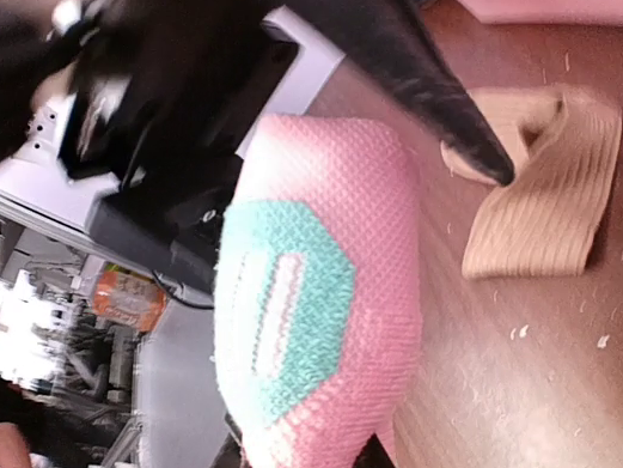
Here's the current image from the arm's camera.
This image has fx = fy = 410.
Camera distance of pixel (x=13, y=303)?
Depth: 323.0 centimetres.
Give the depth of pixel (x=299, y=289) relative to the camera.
7.2 centimetres from the camera.
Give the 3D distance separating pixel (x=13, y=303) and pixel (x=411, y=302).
It's about 437.7 centimetres.
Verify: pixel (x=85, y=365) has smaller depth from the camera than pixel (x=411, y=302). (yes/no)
No.
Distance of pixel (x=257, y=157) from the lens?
The depth is 8.1 centimetres.
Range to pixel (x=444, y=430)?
Around 22.8 centimetres.
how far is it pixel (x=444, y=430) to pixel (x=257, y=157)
My estimate is 22.5 centimetres.
